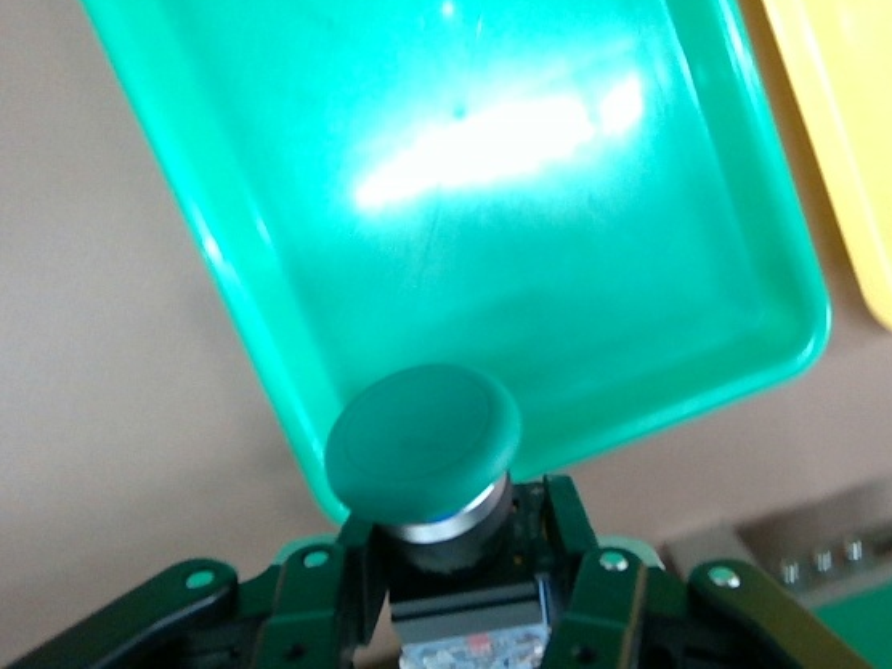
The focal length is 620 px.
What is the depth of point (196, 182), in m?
0.263
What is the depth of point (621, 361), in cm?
30.5
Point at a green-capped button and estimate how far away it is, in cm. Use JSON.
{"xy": [425, 445], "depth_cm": 12.6}
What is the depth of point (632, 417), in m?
0.290
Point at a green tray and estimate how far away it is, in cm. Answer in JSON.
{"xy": [482, 140], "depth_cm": 28.7}
